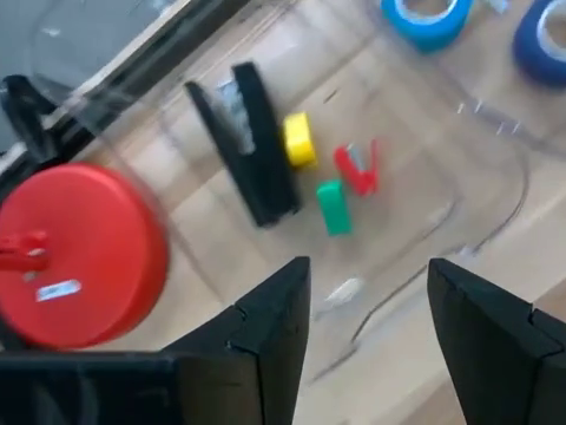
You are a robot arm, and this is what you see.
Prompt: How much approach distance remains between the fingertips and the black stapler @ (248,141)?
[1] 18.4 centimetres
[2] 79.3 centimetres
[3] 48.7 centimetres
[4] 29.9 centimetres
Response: [1]

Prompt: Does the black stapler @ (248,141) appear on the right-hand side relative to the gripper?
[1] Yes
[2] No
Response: [2]

